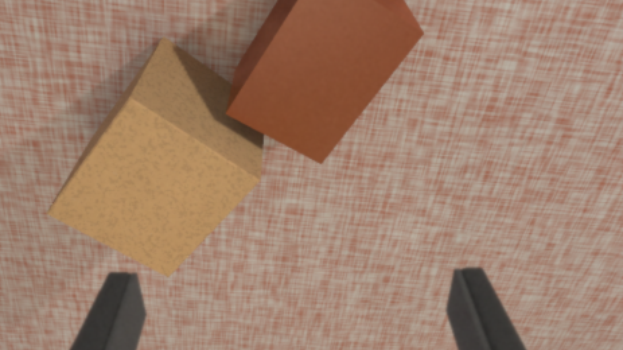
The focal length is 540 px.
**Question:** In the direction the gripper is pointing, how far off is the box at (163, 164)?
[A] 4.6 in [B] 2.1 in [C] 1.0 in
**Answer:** [A]

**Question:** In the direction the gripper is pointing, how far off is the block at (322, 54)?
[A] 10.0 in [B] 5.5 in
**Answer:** [B]

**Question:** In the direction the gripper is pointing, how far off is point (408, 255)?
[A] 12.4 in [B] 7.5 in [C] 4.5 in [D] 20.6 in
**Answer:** [B]

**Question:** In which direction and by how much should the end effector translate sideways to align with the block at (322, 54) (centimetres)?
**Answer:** Right: 1.3 cm

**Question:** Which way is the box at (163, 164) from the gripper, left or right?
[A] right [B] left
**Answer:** [B]

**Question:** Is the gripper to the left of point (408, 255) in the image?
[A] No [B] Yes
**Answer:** [B]

